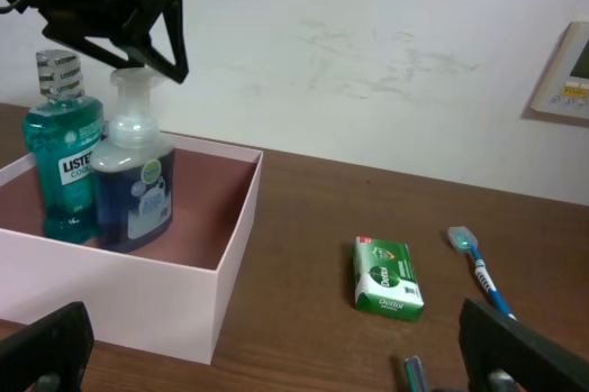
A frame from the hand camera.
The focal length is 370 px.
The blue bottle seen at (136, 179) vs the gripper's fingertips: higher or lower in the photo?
higher
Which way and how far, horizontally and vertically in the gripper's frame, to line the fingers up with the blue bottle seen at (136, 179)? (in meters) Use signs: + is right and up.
[-0.117, -0.055]
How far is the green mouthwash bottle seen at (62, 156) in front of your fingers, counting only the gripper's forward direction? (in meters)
0.208
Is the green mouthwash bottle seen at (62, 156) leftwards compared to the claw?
yes
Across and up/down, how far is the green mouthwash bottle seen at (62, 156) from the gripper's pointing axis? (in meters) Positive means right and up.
[-0.168, -0.028]
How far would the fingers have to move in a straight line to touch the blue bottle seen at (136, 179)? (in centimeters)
25.9
